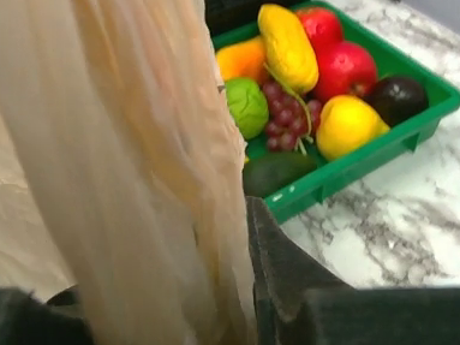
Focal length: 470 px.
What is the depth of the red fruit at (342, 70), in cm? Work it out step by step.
Real size: about 6.3 cm
Opposite edges: (320, 74), (375, 65)
Size in the image = sqrt((375 - 320)^2 + (74 - 65)^2) = 56 px
Depth = focal length * real size / size in the image = 470 * 6.3 / 56 = 52.9 cm
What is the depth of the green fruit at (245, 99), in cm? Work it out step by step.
Real size: about 6.2 cm
Opposite edges: (234, 78), (261, 131)
Size in the image = sqrt((261 - 234)^2 + (131 - 78)^2) = 59 px
Depth = focal length * real size / size in the image = 470 * 6.2 / 59 = 49.4 cm
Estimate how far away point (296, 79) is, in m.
0.494
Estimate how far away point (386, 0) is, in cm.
73.2
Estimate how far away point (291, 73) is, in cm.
49.4
